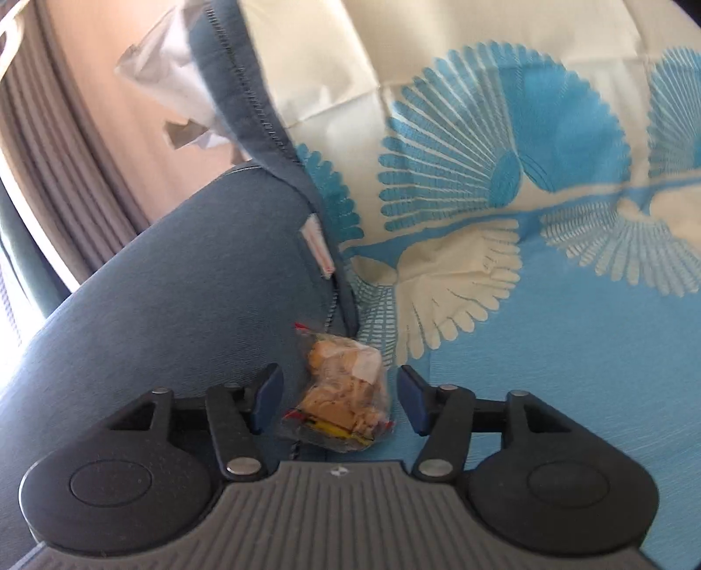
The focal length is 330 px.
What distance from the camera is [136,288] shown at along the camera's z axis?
151mm

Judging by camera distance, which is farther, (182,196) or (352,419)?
(182,196)

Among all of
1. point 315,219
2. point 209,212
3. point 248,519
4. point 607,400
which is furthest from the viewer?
point 315,219

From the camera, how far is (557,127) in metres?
0.229

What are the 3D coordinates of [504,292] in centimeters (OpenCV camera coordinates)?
(13.7, -0.1, 25.3)

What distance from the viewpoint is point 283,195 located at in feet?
0.892

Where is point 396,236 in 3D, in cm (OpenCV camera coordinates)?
(5.3, -5.6, 31.6)

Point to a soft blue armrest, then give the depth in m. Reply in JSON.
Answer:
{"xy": [184, 280], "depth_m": 0.164}

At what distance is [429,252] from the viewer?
31.7 cm

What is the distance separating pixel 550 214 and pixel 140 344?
340 millimetres

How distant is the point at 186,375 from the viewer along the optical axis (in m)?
0.133

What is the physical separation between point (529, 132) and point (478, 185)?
7.6 centimetres

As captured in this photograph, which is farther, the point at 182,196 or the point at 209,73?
the point at 182,196

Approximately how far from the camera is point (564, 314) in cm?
20.5

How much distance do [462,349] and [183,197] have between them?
1.993 feet

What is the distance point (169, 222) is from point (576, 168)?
36.8 centimetres

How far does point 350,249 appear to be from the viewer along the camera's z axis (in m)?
0.333

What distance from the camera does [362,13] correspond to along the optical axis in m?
0.221
